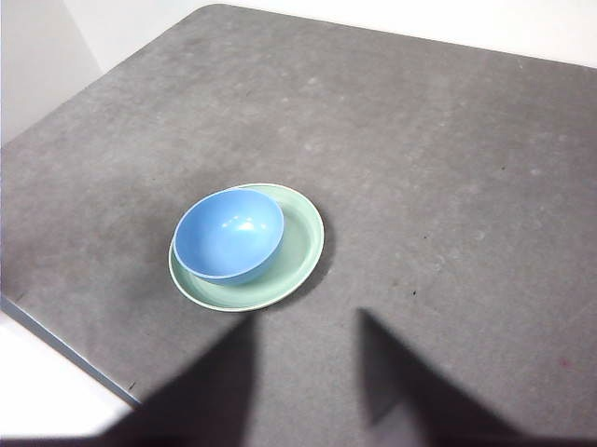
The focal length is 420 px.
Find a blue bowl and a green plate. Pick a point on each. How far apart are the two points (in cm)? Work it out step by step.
Blue bowl: at (229, 234), depth ≈ 55.7 cm
Green plate: at (299, 246), depth ≈ 54.0 cm
Difference across the image ≈ 9.4 cm
Depth difference = 55.7 - 54.0 = 1.7 cm
Distance = √(difference across the image² + depth difference²) = √(9.4² + 1.7²) = 9.6 cm
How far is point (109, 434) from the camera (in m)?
0.067
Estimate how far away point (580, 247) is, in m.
0.499
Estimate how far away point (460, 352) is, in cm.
44.0
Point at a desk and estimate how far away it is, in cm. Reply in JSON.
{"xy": [419, 169], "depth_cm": 60.8}
